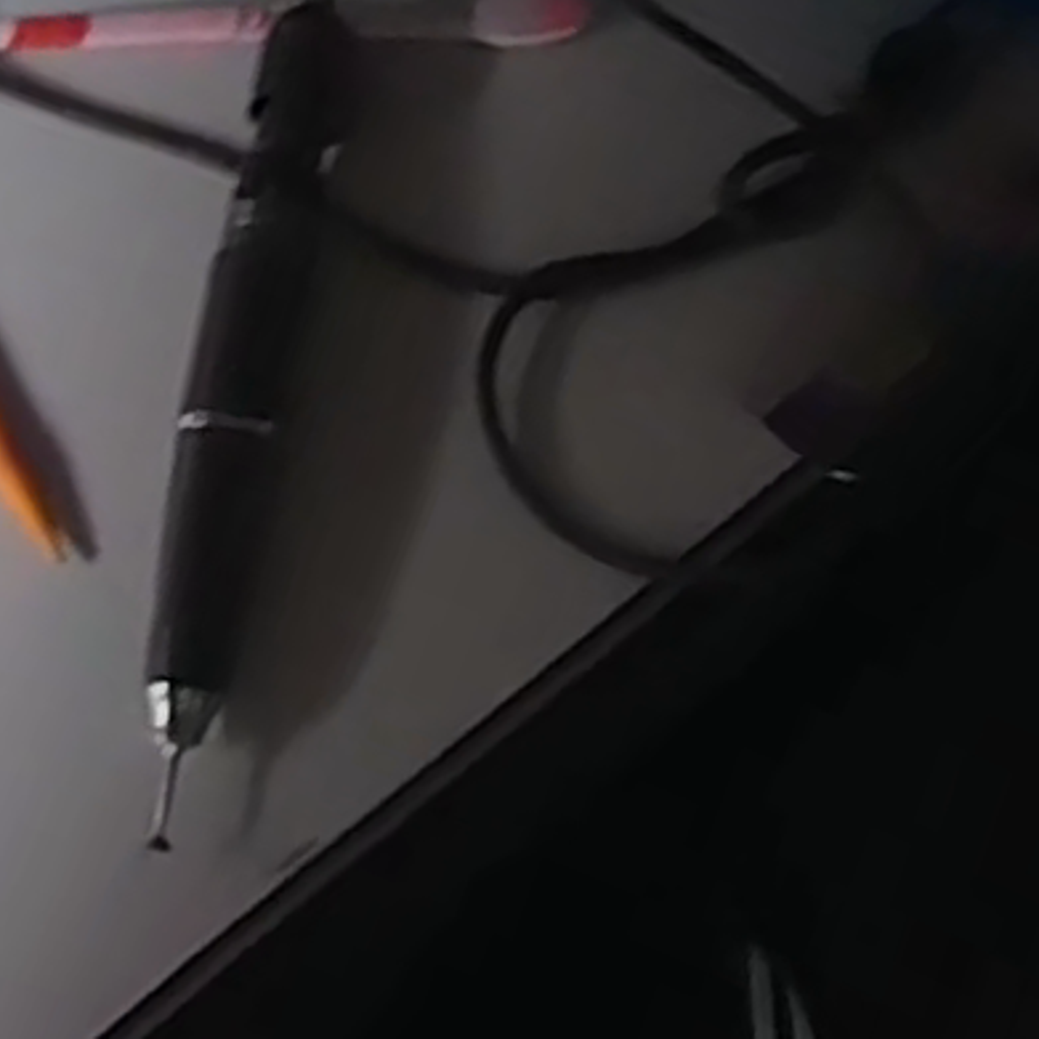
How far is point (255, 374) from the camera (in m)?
0.382
